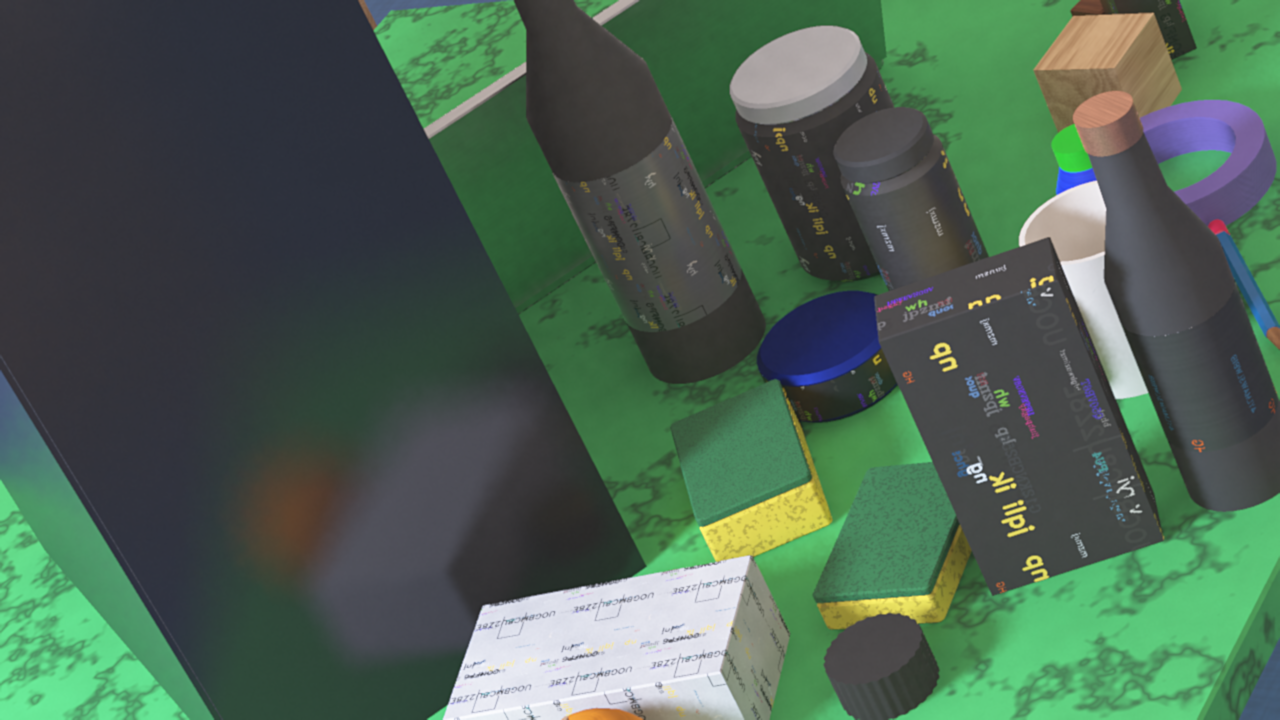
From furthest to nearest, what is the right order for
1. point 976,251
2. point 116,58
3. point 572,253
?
point 572,253 → point 976,251 → point 116,58

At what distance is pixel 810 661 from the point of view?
6.009 feet

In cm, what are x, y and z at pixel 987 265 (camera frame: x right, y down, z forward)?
(17.1, -4.7, 174.4)

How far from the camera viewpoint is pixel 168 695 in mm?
2044

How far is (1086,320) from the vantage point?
188.3 cm

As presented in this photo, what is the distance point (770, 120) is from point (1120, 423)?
1.193 ft

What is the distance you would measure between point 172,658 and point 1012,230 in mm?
567

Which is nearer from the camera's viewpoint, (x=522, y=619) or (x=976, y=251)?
(x=522, y=619)

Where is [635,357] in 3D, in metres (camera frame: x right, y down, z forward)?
(-0.003, -0.002, 2.140)

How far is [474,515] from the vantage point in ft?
6.218

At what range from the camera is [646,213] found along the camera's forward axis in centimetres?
202.7

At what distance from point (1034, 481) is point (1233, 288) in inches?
5.46

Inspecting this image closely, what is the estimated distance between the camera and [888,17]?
2.359 metres

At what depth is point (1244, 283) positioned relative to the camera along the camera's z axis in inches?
76.14

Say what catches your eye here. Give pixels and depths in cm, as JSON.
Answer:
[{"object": "can", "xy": [828, 357], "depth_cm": 198.9}, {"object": "jar", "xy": [906, 197], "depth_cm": 197.9}]

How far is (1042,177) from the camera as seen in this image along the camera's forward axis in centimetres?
212.1

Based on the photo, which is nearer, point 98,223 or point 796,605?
point 98,223

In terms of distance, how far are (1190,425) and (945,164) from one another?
0.285 m
